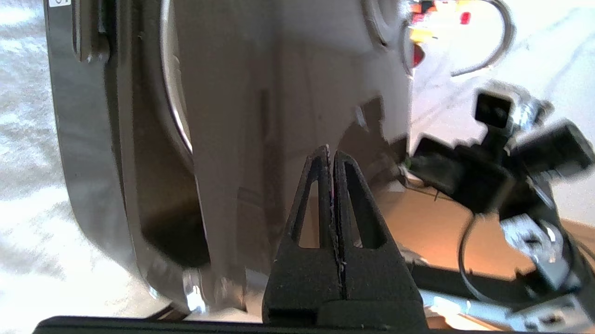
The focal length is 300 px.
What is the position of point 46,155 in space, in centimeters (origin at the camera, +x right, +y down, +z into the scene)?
(-21.5, -1.3, 25.5)

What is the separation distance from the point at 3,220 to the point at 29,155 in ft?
0.176

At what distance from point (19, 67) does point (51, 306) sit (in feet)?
0.717

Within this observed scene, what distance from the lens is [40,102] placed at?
0.249 metres

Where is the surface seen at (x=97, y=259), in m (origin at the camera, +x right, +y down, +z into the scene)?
(-0.209, 0.092, 0.312)

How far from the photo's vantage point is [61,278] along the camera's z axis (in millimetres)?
285

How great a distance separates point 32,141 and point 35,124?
0.015 meters

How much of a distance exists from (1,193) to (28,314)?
123 mm

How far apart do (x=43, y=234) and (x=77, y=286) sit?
0.074 metres

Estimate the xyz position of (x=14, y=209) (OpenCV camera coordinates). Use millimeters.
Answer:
(-225, 30, 238)

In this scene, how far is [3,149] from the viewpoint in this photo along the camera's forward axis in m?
0.225

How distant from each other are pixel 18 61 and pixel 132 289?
0.274 m

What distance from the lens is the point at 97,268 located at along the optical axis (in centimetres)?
31.5

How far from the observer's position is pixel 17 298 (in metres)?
0.260

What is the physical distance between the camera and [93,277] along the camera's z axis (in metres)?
0.314

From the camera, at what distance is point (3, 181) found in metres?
0.226

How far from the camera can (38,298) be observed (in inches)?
10.78

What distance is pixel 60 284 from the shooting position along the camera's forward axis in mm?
286
